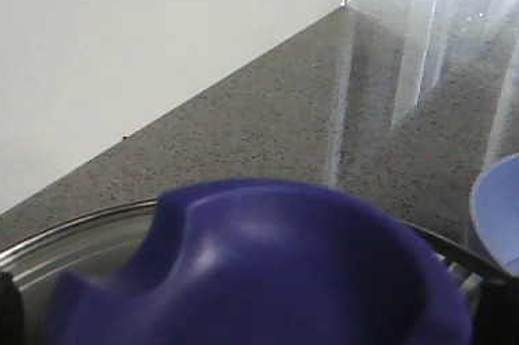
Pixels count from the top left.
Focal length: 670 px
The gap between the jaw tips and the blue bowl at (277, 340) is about 0.6 inches.
